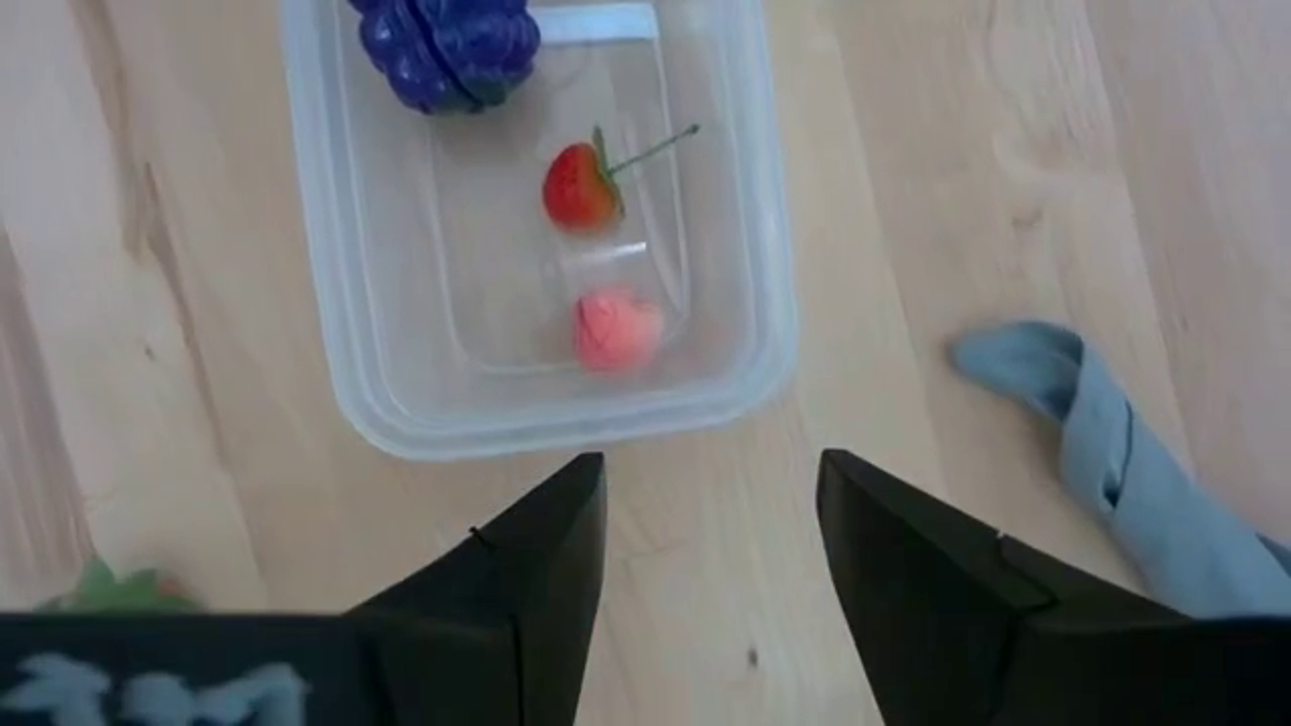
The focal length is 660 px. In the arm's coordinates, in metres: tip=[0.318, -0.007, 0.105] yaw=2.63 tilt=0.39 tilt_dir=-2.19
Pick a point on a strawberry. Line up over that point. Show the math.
Strawberry: at (581, 186)
Going straight down, the gripper lands at: (665, 429)
Error right in the image ≈ -0.027 m
Error up in the image ≈ 0.077 m
Image right, in the arm's axes = (cos(yaw), sin(yaw)) = (cos(2.63), sin(2.63)) = (-0.872, 0.490)
Image up, in the arm's axes = (-sin(yaw), cos(yaw)) = (-0.490, -0.872)
Move = error right × image right + error up × image up = -0.027 × (-0.872, 0.490) + 0.077 × (-0.490, -0.872) = (-0.014, -0.080) m
New position = tip + move = (0.318, -0.007) + (-0.014, -0.080) = (0.304, -0.087) m
Length of the move = √((-0.014)² + (-0.080)²) = 0.081 m
Lined up to begin with (within 0.02 m)? 0.081 ≥ 0.02, so no
